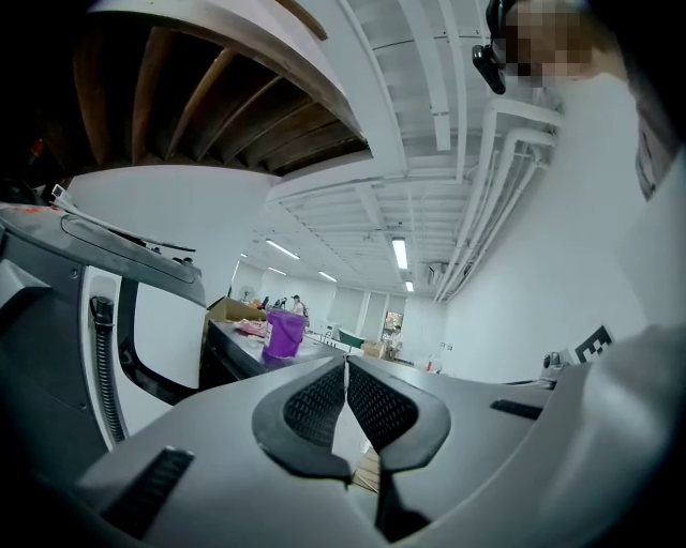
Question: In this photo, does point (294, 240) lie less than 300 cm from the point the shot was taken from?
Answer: Nope

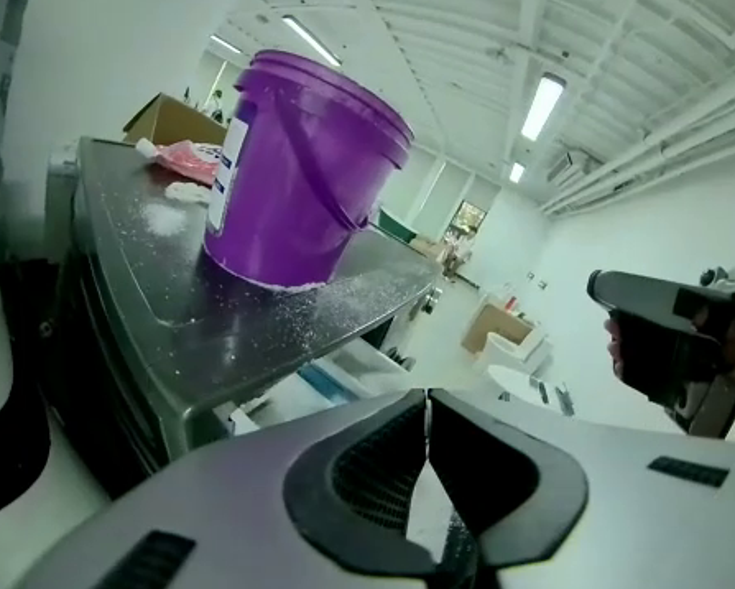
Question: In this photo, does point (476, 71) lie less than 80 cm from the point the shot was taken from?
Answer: Nope

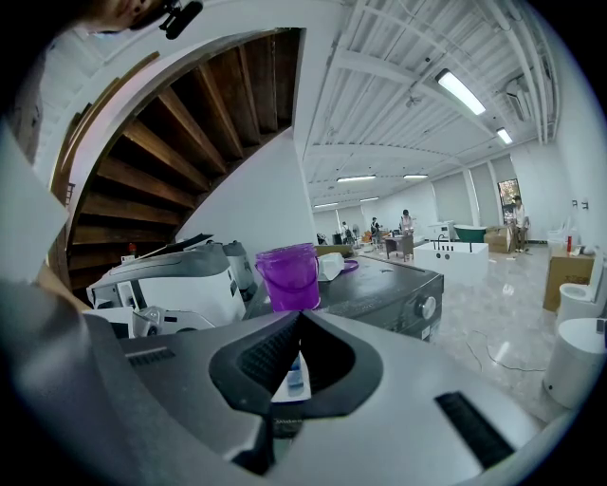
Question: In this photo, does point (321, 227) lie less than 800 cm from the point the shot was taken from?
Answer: Yep

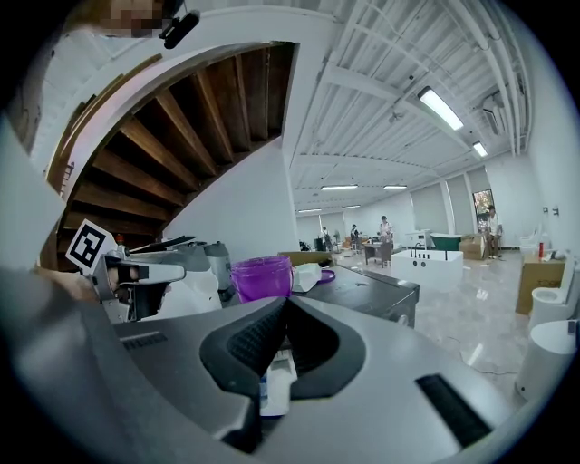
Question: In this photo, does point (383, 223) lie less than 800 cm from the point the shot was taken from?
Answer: Yep

